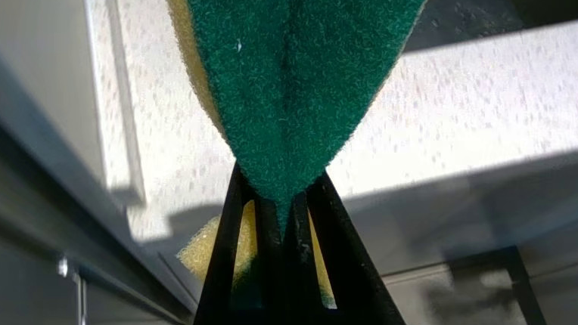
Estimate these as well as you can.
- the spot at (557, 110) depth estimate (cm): 36
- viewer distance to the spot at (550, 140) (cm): 35
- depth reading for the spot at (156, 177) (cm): 32
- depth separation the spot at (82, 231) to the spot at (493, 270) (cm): 90
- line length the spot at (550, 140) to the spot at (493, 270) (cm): 96
